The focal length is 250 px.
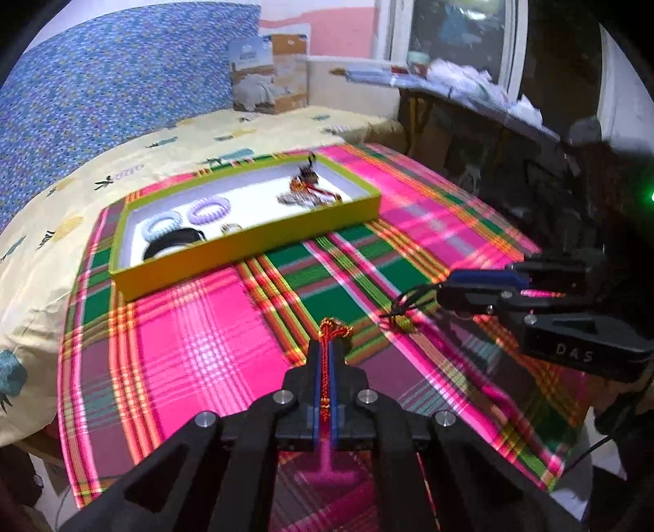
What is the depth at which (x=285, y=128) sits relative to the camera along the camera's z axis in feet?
2.932

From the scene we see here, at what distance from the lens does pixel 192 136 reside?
866mm

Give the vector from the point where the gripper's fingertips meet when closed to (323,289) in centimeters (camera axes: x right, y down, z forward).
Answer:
(0.1, -2.8, 6.9)

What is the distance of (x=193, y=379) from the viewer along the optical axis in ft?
0.451

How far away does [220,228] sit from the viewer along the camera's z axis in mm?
246

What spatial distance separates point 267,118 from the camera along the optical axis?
1.105 m

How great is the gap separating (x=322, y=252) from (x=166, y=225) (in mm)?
186

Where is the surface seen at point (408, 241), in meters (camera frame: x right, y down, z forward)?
(0.090, -0.042, 0.253)

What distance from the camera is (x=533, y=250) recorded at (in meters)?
0.275

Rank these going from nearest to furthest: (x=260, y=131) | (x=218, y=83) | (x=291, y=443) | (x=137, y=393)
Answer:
1. (x=291, y=443)
2. (x=137, y=393)
3. (x=260, y=131)
4. (x=218, y=83)

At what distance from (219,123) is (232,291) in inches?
48.92

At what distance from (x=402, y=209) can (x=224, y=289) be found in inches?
9.15

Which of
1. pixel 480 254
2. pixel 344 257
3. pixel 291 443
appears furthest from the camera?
pixel 480 254

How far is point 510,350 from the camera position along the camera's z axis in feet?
0.529

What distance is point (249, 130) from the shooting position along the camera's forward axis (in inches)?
34.21

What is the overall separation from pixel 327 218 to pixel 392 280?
8.6 cm

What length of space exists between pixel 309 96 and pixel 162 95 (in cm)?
90.5

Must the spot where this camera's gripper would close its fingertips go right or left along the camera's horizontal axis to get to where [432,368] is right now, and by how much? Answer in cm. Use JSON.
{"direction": "right", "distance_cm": 7.5}

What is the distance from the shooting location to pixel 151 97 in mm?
816

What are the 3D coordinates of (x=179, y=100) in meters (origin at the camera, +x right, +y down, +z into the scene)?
(-0.810, -1.014, 0.968)

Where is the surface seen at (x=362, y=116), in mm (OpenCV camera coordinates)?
(210, -888, 1137)

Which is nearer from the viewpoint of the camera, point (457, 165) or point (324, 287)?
point (324, 287)

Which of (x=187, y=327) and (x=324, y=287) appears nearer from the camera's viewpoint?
(x=187, y=327)

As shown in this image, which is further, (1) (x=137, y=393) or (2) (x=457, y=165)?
(2) (x=457, y=165)

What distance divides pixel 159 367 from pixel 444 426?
168 millimetres

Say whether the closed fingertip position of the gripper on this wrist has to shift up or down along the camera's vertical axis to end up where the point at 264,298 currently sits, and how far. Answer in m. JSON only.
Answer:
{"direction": "up", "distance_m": 0.021}

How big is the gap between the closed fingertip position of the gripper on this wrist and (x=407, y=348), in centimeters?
7.0
